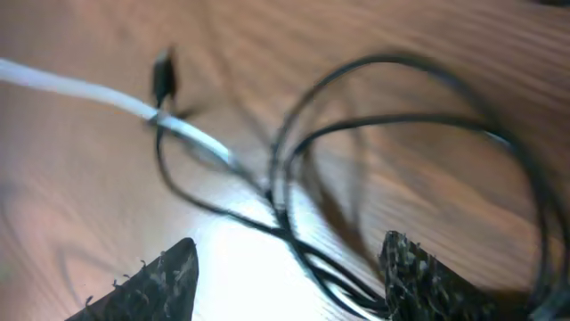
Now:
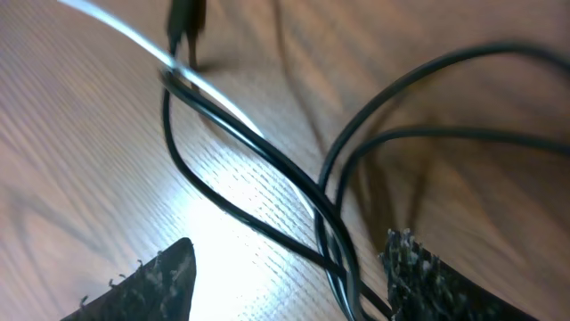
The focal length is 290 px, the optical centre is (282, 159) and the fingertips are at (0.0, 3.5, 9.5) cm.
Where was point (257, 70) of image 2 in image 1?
[220, 110]
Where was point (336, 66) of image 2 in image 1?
[273, 94]
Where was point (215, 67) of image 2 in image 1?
[191, 113]
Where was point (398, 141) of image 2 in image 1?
[325, 138]
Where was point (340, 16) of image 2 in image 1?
[268, 58]
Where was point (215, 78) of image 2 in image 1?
[193, 121]
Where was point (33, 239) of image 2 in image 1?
[73, 274]
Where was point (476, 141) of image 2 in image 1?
[382, 125]
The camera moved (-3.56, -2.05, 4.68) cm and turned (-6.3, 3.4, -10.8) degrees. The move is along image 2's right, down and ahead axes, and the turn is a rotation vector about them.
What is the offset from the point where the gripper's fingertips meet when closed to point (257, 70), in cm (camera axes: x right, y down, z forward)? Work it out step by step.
Match in image 1: (220, 110)
Lens distortion: small
Without the rotation = (220, 110) rotated by (6.3, -3.4, 10.8) degrees = (214, 63)
Parallax in x = 214 - 257 = -43 px
Pixels from centre = 214 - 282 = -68 px
Depth = (focal length × move right - pixels from centre × move ahead) / parallax = (290 × (-3.56) - (-68) × 4.68) / (-43) = (-1032.4 - (-318.24)) / (-43) = -714.16 / (-43) = 16.6 cm
Right of the camera = (x - centre x) × depth / focal length = (257 - 282) × 16.6 / 290 = -1.4 cm
Down from the camera = (y - centre y) × depth / focal length = (70 - 159) × 16.6 / 290 = -5.1 cm
From the fingertips = (right, down, depth) - fingertips = (-1.4, -5.1, 16.6) - (0.0, 3.5, 9.5) = (-1.4, -8.6, 7.1) cm
Is that point where the fingertips would close? no
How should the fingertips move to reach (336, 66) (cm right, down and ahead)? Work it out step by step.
Match in image 1: (273, 94)
Lens distortion: small
Without the rotation = (273, 94) rotated by (6.3, -3.4, 10.8) degrees = (271, 57)
Parallax in x = 271 - 336 = -65 px
Pixels from centre = 271 - 282 = -11 px
Depth = (focal length × move right - pixels from centre × move ahead) / parallax = (290 × (-3.56) - (-11) × 4.68) / (-65) = (-1032.4 - (-51.48)) / (-65) = -980.92 / (-65) = 15.1 cm
Right of the camera = (x - centre x) × depth / focal length = (336 - 282) × 15.1 / 290 = 2.8 cm
Down from the camera = (y - centre y) × depth / focal length = (66 - 159) × 15.1 / 290 = -4.8 cm
From the fingertips = (right, down, depth) - fingertips = (2.8, -4.8, 15.1) - (0.0, 3.5, 9.5) = (2.8, -8.3, 5.6) cm
Is that point where the fingertips would close? no
